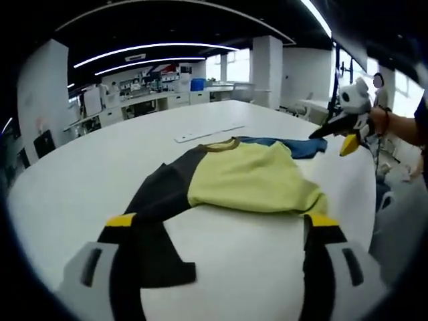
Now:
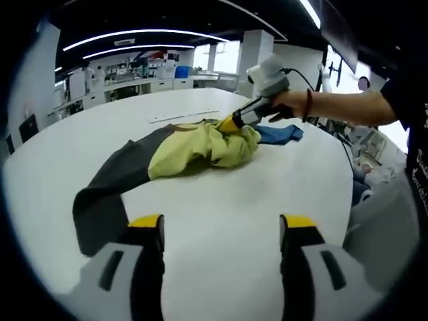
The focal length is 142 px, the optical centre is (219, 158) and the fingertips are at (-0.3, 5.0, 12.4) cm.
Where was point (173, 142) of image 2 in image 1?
[208, 165]
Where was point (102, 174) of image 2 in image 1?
[140, 201]
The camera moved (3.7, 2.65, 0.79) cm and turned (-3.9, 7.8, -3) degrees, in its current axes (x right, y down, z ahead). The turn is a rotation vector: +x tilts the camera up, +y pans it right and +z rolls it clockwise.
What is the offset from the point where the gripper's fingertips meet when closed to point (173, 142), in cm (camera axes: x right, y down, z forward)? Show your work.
In image 1: (208, 165)
Lens distortion: too large to triangulate
Estimated depth ≈ 32.2 cm
Right of the camera ≈ -10.9 cm
Down from the camera ≈ -3.8 cm
Offset = (right, down, depth) − fingertips = (-10.9, -3.8, 32.2) − (-0.3, 5.0, 12.4) = (-10.6, -8.8, 19.8) cm
Between the fingers? no
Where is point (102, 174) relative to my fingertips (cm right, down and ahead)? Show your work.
In image 1: (140, 201)
Lens distortion: too large to triangulate
Estimated depth ≈ 20.4 cm
Right of the camera ≈ -22.7 cm
Down from the camera ≈ 3.1 cm
Offset = (right, down, depth) − fingertips = (-22.7, 3.1, 20.4) − (-0.3, 5.0, 12.4) = (-22.4, -1.9, 8.0) cm
Between the fingers? no
